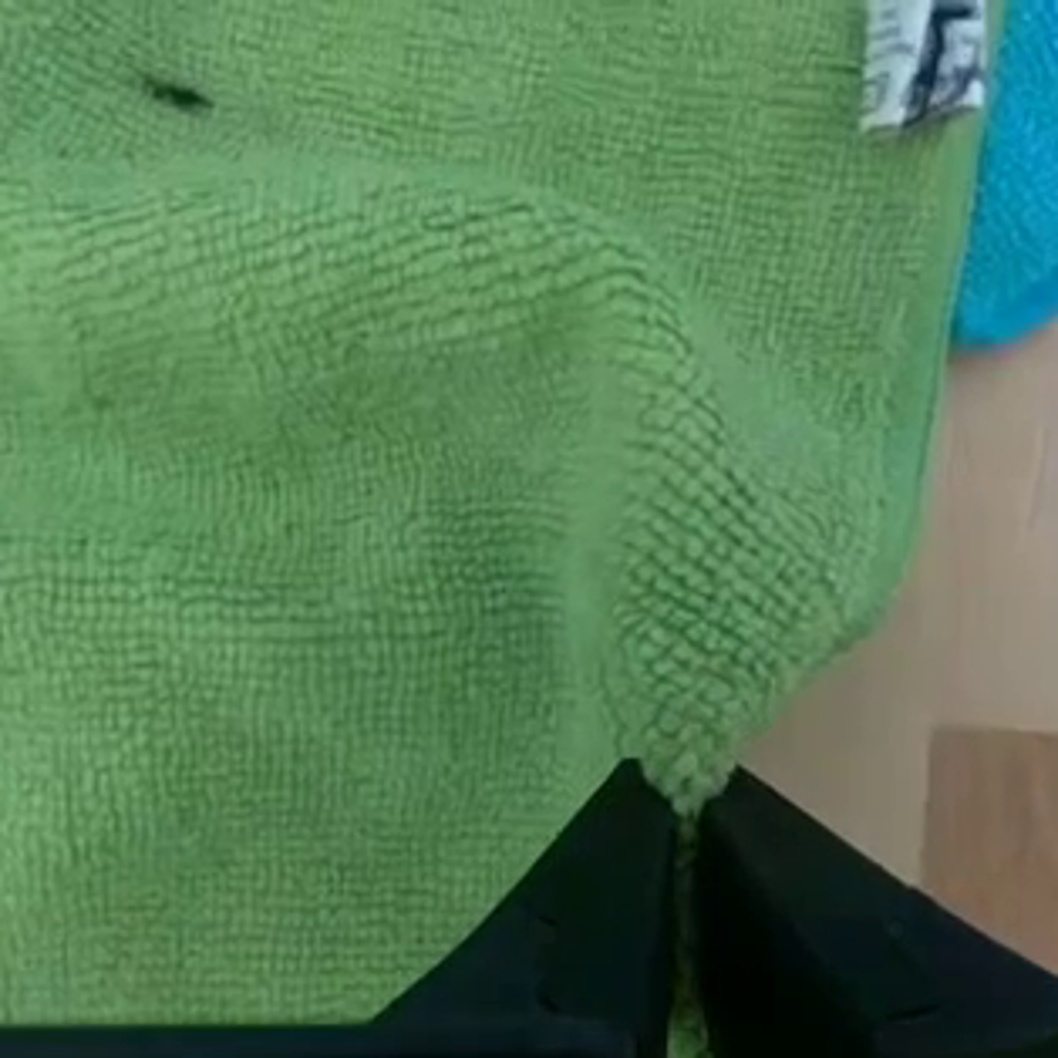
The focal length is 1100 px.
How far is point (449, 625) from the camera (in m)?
0.128
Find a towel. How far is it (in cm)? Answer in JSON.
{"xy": [203, 409], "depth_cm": 12.8}
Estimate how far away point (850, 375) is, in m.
0.132
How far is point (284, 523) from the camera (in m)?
0.130
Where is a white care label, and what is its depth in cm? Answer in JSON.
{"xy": [901, 85], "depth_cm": 13.7}
